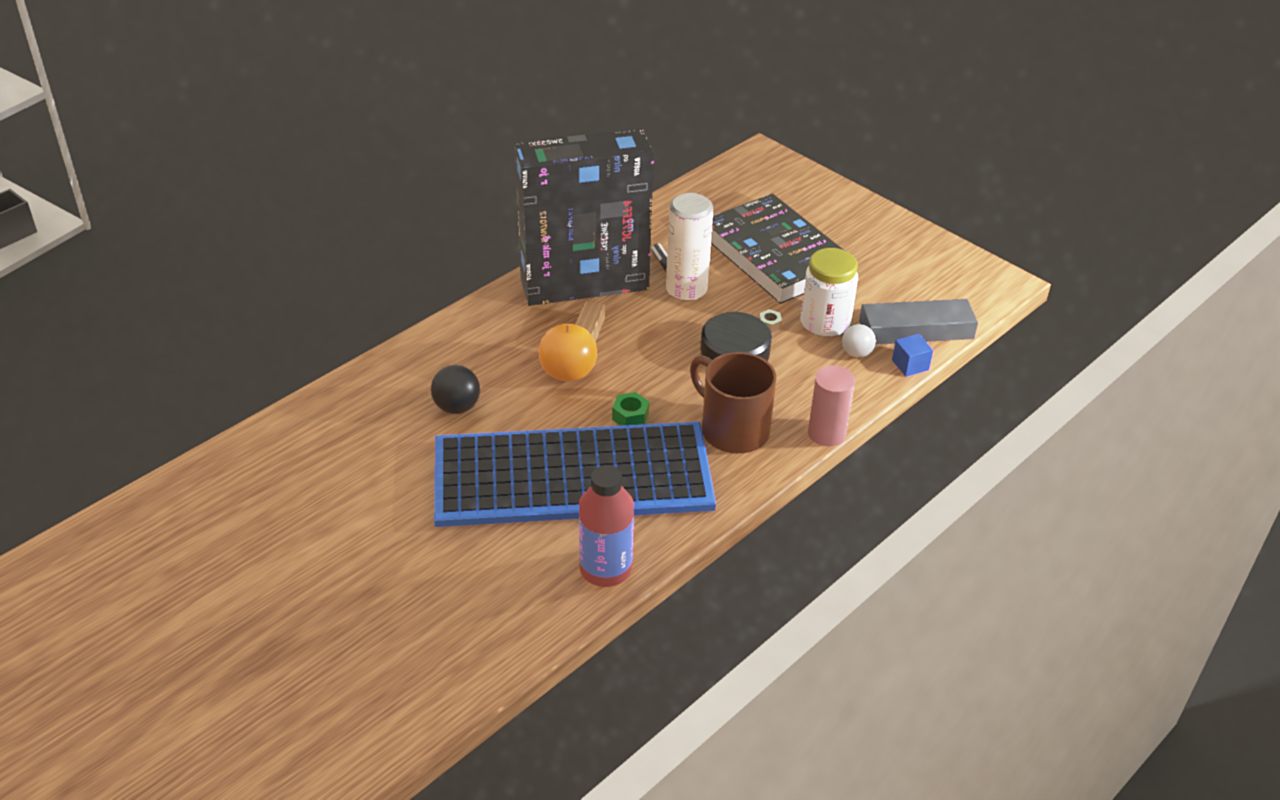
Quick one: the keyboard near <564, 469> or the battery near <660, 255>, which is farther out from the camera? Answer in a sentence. The battery is the more distant one.
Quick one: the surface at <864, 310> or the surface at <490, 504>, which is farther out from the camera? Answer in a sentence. The surface at <864, 310> is the more distant one.
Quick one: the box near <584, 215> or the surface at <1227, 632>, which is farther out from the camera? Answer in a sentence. The surface at <1227, 632> is the more distant one.
